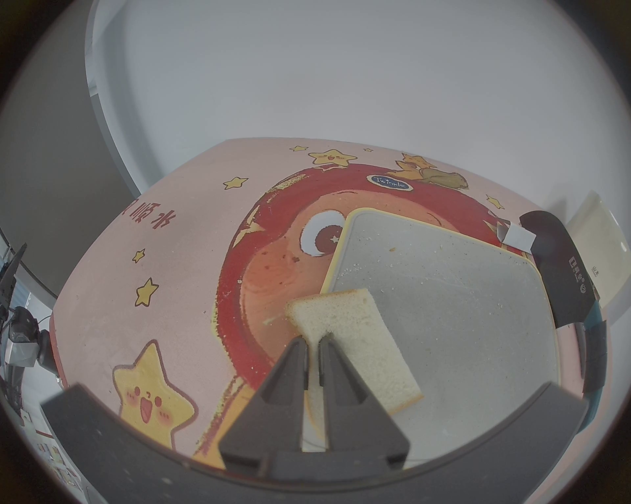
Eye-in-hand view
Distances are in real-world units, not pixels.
Distance between the spot at (x=350, y=160) and the spot at (x=424, y=163) please
Around 16.0 cm.

Checking: how far is the bread at (x=359, y=344) from my camera right now?
Around 8.5 cm.

How far apart, point to point, are the bread at (x=359, y=344) and the grey board at (x=446, y=288)?
Around 8.7 cm.

Please compute the straight-line distance between the crumbs at (x=392, y=266) and the spot at (x=442, y=362).
Around 7.7 cm.

camera to the crumbs at (x=392, y=266) distance pls
Around 12.8 cm.

Tell me if the spot at (x=323, y=262) is farther away than the spot at (x=424, y=163). (yes/no)
No.

How far from the camera would you say the grey board at (x=446, y=288) is?
Around 11.3 cm.

